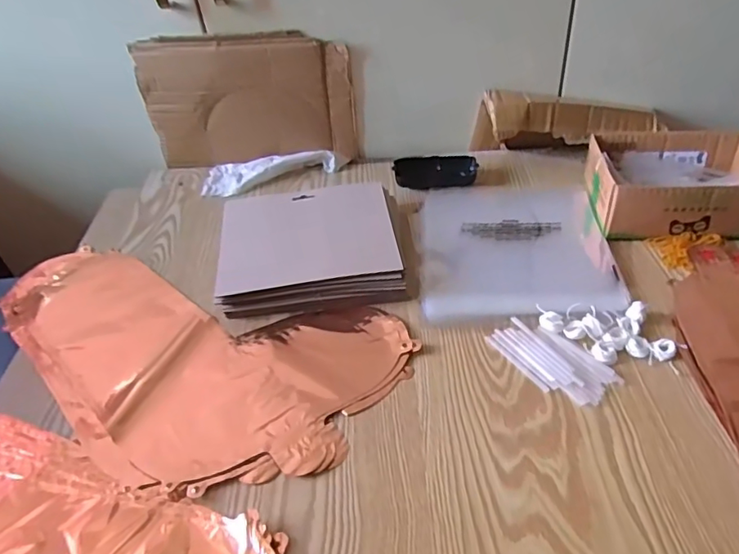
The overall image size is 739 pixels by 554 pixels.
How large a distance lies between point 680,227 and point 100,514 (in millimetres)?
632

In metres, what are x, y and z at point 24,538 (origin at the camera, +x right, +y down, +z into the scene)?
(-0.265, 0.201, 0.426)

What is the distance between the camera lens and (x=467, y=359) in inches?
20.16

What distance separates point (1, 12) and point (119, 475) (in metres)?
0.885

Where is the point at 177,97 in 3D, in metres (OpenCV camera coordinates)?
(-0.265, -0.249, 0.761)

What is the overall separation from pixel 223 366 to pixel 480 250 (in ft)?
1.007

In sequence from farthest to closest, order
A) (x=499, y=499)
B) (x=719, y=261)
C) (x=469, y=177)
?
(x=469, y=177) → (x=719, y=261) → (x=499, y=499)

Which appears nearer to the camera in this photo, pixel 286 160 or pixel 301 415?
pixel 301 415

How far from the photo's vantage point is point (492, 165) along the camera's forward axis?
2.545 feet

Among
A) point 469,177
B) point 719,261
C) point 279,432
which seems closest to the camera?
point 279,432

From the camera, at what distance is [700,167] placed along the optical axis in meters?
0.663

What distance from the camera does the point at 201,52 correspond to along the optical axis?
0.718 m

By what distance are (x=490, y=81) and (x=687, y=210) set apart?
31.2cm

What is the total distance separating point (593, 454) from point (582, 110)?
49.5 cm

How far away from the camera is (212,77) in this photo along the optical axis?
0.742 m

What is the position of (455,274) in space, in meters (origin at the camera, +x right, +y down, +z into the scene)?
(0.096, -0.003, 0.596)

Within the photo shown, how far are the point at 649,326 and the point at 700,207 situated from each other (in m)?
0.160

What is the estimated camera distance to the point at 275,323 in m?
0.571

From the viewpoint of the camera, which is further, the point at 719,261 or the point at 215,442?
the point at 719,261

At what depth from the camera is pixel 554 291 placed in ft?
1.823

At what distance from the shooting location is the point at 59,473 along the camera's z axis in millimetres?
463

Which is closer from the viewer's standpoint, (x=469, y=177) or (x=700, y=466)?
(x=700, y=466)

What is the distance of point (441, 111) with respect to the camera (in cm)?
76.4
